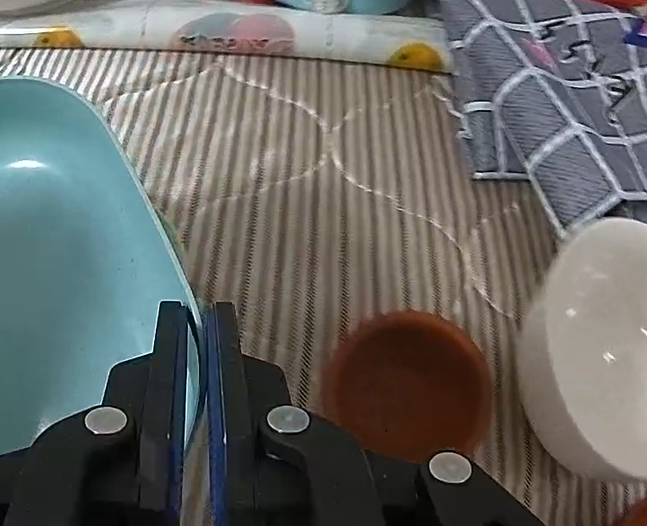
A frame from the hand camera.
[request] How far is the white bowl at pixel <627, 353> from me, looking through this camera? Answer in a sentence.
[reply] Looking through the camera, the white bowl at pixel <627, 353> is about 260mm away.
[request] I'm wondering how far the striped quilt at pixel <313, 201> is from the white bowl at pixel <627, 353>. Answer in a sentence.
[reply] Taking depth into account, the white bowl at pixel <627, 353> and the striped quilt at pixel <313, 201> are 203mm apart.
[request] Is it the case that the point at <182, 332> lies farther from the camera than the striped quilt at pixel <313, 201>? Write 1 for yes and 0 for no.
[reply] 0
